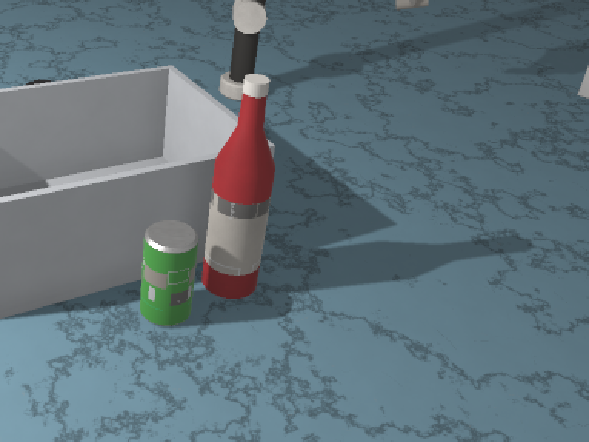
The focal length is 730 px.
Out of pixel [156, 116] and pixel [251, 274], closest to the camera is pixel [251, 274].
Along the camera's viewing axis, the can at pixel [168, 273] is 86.5 cm out.
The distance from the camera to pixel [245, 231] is 92.4 cm.
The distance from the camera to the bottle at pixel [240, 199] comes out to 89.6 cm.
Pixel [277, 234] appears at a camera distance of 112.5 cm.
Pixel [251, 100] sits 85.0 cm from the camera.
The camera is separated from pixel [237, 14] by 141.2 cm.
